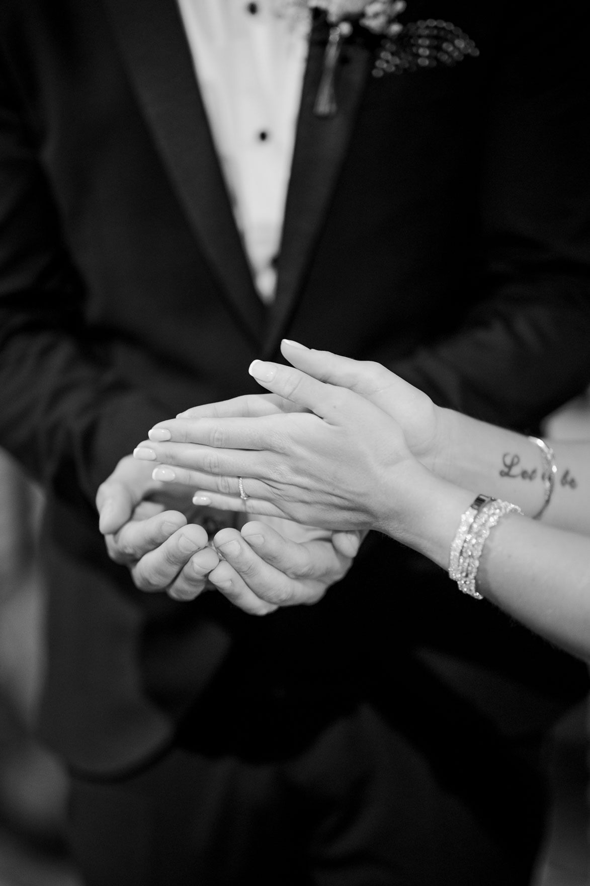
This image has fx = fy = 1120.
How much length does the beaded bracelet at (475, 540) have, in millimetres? 58 millimetres
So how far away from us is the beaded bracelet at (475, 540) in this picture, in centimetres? 67.4 centimetres
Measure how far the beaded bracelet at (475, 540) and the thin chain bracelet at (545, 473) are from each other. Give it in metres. 0.122 metres
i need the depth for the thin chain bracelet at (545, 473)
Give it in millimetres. 771 millimetres
